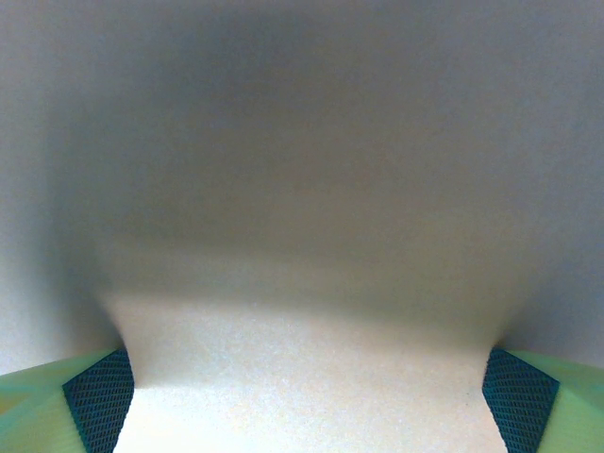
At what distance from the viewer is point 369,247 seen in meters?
0.08

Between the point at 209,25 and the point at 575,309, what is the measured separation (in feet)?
0.32

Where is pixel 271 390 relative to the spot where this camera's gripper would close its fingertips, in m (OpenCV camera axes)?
(-0.010, 0.007, 0.002)

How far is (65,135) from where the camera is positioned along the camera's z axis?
0.07m

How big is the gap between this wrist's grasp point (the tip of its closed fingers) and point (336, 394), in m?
0.01

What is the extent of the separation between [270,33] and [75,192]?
5.1 centimetres

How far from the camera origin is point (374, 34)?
0.07m

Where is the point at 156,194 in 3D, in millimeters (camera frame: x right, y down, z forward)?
(-31, -7, 77)

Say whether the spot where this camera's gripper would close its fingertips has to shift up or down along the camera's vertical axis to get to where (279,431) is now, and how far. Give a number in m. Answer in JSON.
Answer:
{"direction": "down", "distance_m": 0.021}

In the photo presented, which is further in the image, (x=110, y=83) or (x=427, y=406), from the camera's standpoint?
(x=427, y=406)

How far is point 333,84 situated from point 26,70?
0.189 feet

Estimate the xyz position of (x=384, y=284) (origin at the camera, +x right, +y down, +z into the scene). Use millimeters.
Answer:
(18, 12, 83)

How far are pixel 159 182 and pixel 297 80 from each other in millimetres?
35

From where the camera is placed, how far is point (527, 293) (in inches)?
3.29

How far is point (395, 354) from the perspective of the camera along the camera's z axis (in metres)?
0.09

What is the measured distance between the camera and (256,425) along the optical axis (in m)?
0.10

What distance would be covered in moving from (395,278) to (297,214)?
1.05 inches

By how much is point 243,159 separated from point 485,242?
5.4 centimetres

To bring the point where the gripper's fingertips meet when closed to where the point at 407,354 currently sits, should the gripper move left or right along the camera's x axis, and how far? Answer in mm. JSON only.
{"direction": "right", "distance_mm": 24}

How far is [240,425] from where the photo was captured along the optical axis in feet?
0.33

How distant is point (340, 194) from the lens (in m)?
0.08

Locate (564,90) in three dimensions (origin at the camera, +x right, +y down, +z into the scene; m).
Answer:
(0.049, -0.026, 0.068)

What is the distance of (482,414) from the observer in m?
0.10

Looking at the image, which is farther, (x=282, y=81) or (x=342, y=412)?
(x=342, y=412)

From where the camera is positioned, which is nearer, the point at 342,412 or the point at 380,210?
the point at 380,210
